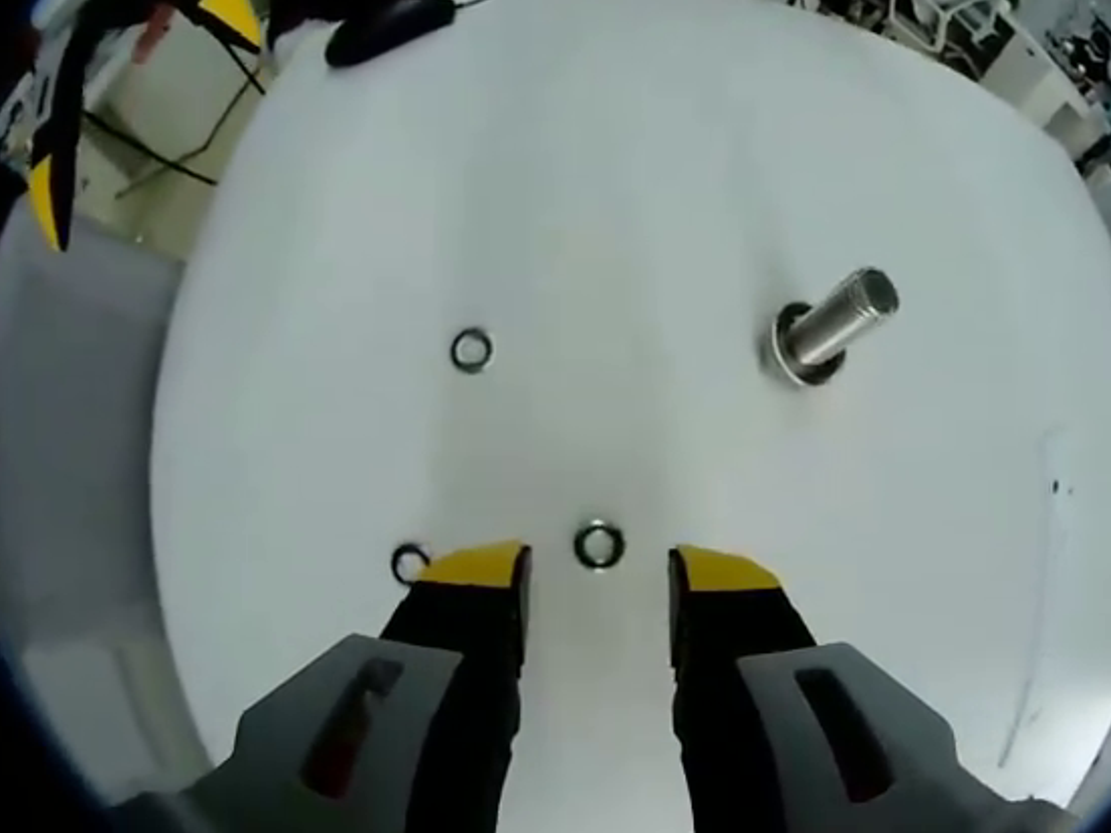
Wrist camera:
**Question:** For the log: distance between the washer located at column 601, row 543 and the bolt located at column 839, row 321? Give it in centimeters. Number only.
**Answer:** 11.5

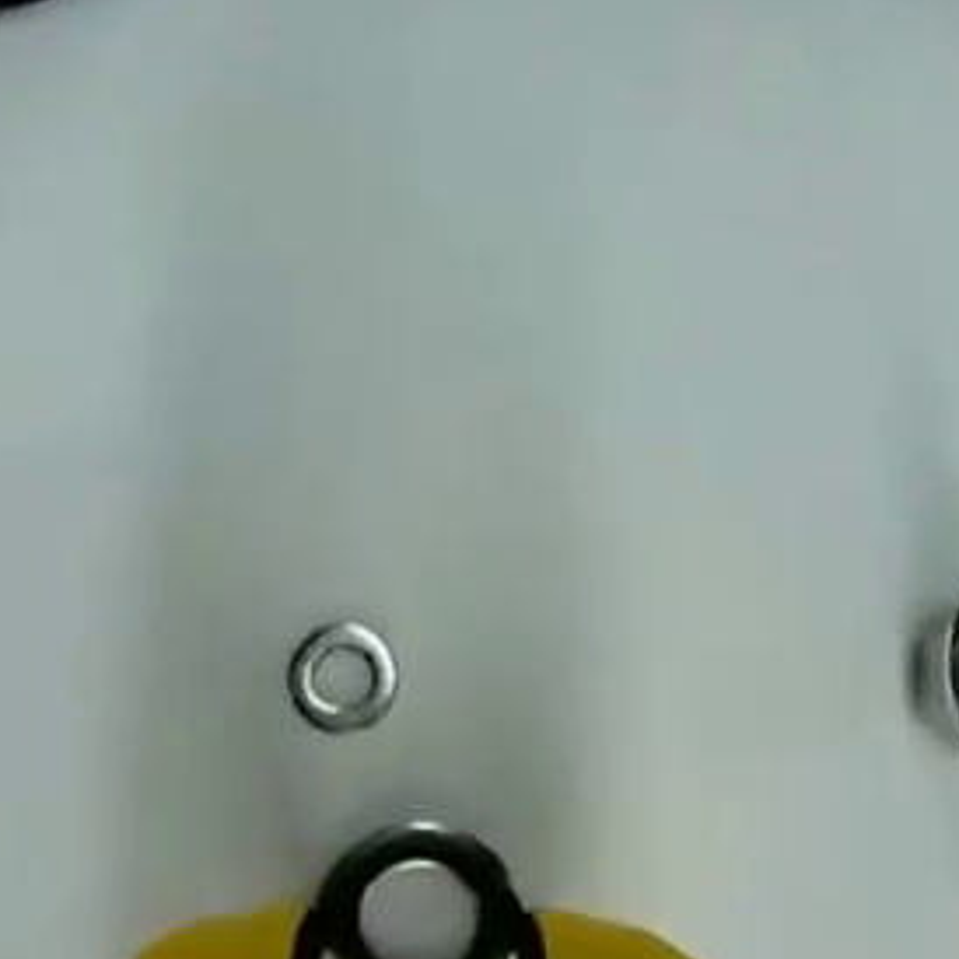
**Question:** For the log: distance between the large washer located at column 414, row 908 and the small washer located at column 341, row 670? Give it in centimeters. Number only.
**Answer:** 4.4

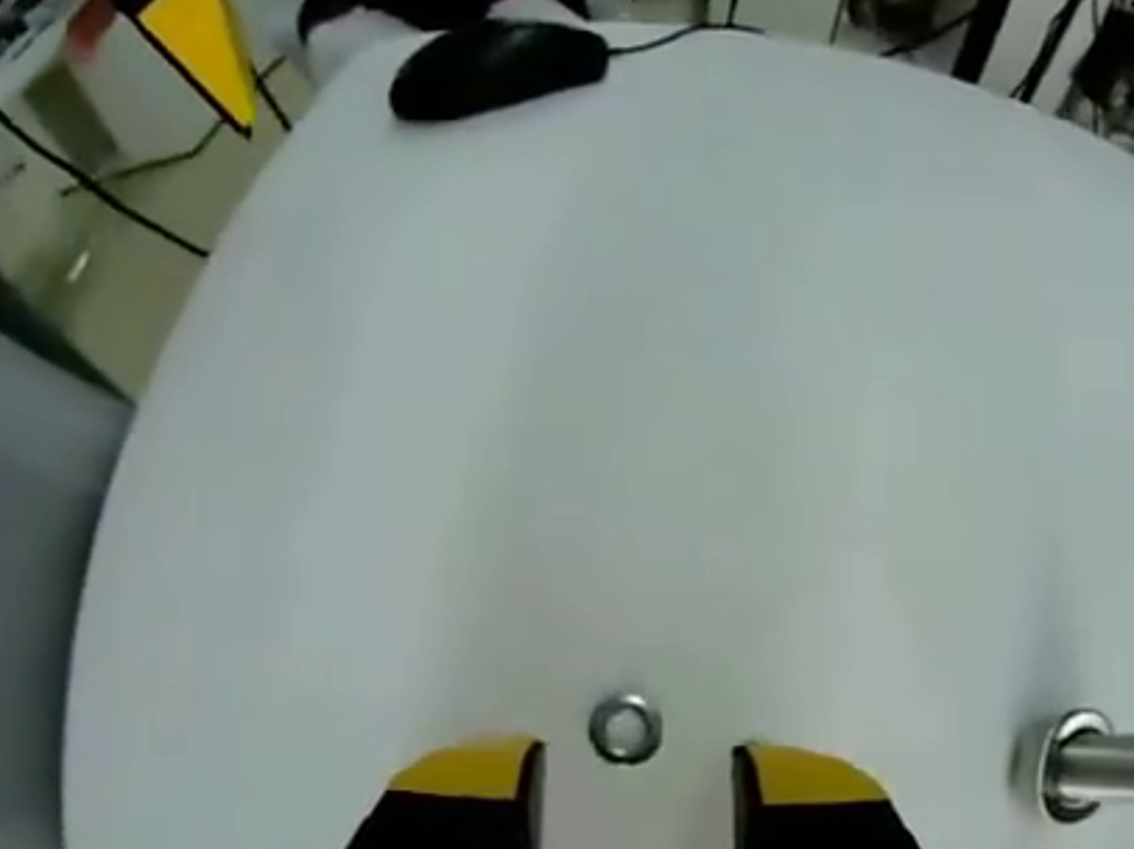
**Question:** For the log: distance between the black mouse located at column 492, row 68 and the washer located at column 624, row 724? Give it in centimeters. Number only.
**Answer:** 26.9

